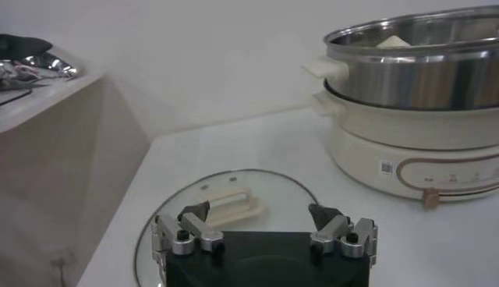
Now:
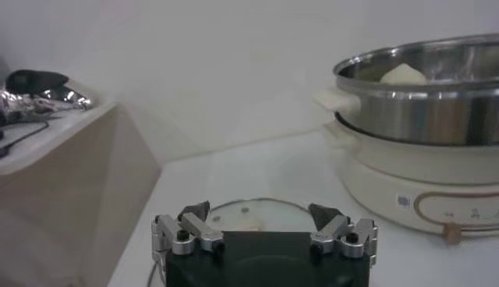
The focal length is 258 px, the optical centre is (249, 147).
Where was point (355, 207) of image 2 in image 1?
[341, 176]
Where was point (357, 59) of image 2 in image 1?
[348, 31]
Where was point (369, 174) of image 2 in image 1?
[355, 142]
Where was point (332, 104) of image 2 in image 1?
[321, 70]
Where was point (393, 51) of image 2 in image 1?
[384, 24]
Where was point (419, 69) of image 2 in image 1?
[409, 41]
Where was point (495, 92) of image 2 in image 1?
[481, 54]
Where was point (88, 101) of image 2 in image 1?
[74, 70]
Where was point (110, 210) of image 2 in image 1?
[99, 184]
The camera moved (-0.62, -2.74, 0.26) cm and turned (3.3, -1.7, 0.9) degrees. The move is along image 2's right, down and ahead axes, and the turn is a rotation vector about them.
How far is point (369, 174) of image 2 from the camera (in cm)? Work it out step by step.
Match in image 1: (355, 142)
Lens distortion: small
With the camera's turn undone = (355, 142) rotated by (-3.3, 1.7, -0.9) degrees = (364, 155)
Disparity in y = 155 - 174 = -19 px
Pixels from centre = 155 - 147 = 8 px
Depth = (focal length * move down - pixels from centre * move ahead) / disparity = (258 * (-2.74) - 8 * 0.26) / (-19) = (-706.92 - 2.08) / (-19) = -709 / (-19) = 37.3 cm
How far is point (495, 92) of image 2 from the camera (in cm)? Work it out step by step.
Match in image 1: (481, 54)
Lens distortion: small
With the camera's turn undone = (481, 54) rotated by (-3.3, 1.7, -0.9) degrees = (489, 64)
Disparity in y = 64 - 92 = -28 px
Pixels from centre = 64 - 147 = -83 px
Depth = (focal length * move down - pixels from centre * move ahead) / disparity = (258 * (-2.74) - (-83) * 0.26) / (-28) = (-706.92 - (-21.58)) / (-28) = -685.34 / (-28) = 24.5 cm
